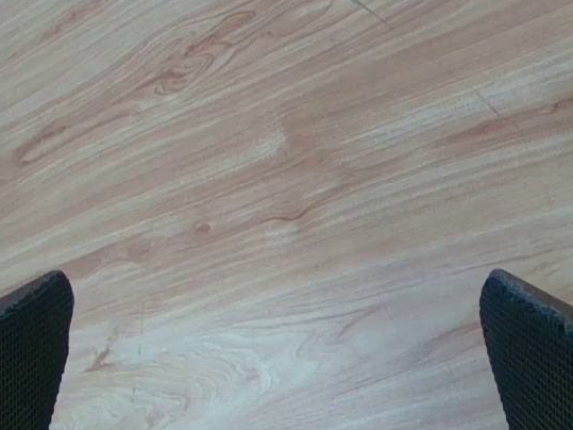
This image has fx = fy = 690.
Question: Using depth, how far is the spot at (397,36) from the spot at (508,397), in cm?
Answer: Estimated: 26.9 centimeters.

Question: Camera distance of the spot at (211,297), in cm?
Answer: Close to 40.5 centimeters.

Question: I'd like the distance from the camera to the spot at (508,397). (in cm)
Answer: It's roughly 13.3 centimeters from the lens.

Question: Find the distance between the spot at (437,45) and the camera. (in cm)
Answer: That's 35.7 centimeters.

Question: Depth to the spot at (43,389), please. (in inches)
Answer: Close to 5.1 inches.

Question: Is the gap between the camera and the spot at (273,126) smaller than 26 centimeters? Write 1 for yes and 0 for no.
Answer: 0

